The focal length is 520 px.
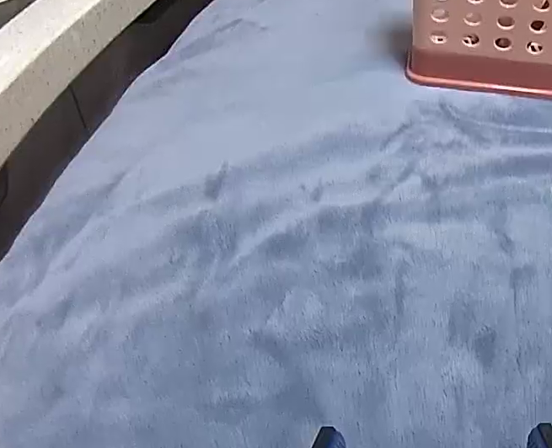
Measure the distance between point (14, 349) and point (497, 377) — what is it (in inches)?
7.95

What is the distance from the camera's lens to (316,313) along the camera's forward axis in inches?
7.58

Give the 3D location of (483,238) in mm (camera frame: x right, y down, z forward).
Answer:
(87, 5, 206)

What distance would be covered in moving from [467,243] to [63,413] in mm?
178

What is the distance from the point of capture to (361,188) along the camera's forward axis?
239mm

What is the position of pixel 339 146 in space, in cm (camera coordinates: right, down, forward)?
(3.1, -4.0, 26.6)

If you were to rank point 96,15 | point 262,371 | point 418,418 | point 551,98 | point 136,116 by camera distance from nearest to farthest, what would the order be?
1. point 418,418
2. point 262,371
3. point 551,98
4. point 136,116
5. point 96,15

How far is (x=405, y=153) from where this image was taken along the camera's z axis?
0.253m

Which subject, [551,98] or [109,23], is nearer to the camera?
[551,98]

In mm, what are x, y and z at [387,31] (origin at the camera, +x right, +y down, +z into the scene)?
(75, -146, 365)

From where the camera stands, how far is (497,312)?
0.180m

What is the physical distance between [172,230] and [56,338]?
0.072 meters

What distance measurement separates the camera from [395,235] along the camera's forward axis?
21.4 centimetres

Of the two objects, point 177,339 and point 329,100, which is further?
point 329,100

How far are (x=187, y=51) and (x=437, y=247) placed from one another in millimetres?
276

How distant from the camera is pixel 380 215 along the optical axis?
0.224 meters

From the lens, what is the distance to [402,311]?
18.7 centimetres

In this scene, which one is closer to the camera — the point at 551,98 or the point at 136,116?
the point at 551,98

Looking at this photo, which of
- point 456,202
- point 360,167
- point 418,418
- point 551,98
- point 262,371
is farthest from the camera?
point 551,98

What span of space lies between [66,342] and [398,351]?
13.6 centimetres

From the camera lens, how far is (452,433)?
15.1 centimetres

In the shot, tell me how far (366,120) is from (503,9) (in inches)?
4.02

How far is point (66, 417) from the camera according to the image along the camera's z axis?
0.588 feet
